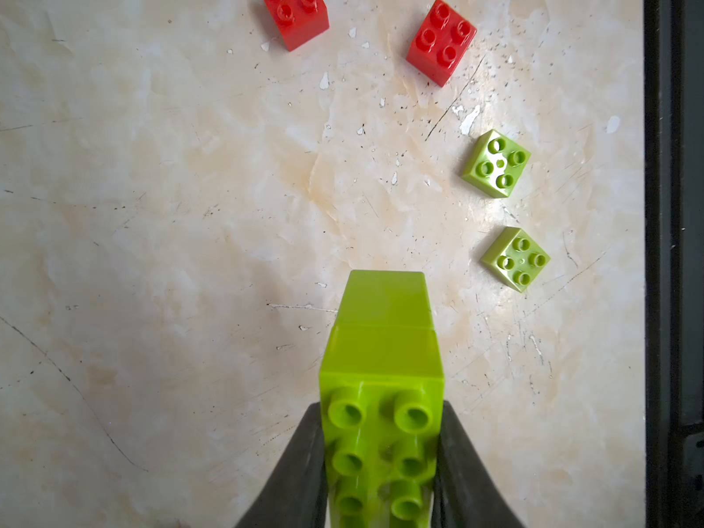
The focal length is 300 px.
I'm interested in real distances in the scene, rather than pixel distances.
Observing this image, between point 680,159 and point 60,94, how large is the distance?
0.443m

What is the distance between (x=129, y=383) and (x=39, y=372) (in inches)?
2.43

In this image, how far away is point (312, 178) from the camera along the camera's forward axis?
0.690 ft

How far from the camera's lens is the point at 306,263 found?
22.0 cm

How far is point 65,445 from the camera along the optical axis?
244mm

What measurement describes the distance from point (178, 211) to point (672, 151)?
0.370m

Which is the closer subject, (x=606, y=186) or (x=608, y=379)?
(x=606, y=186)

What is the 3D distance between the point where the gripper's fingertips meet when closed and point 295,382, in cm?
15.2

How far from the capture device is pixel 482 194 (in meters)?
0.211

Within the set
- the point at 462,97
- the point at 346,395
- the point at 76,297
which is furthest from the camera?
the point at 76,297

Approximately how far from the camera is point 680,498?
244mm

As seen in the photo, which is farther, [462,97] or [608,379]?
[608,379]

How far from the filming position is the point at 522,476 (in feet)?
0.817

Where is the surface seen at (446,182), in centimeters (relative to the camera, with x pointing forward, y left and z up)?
(21.0, -7.0, 5.6)

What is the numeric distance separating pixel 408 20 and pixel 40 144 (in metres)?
0.258

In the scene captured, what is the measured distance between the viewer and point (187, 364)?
233 millimetres

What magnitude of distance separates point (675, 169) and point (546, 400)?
198 mm

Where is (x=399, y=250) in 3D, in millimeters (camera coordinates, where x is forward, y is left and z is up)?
(218, -36, 10)

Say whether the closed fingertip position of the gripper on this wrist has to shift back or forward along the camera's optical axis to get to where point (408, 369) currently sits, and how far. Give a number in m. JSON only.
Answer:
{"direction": "back", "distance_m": 0.021}

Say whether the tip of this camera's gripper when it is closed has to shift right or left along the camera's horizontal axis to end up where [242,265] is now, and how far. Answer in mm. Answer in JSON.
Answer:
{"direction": "left", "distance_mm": 86}

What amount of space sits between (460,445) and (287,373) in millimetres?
182

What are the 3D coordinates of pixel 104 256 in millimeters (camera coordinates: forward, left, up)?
(220, 172, 6)

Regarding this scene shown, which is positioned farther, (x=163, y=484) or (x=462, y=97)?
(x=163, y=484)

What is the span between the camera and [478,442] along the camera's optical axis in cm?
24.4

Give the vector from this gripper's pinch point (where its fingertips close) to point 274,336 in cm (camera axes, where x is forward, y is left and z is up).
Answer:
(13.3, 6.5, -0.4)

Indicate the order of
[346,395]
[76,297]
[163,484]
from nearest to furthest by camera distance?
1. [346,395]
2. [76,297]
3. [163,484]

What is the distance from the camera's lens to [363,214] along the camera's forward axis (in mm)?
214
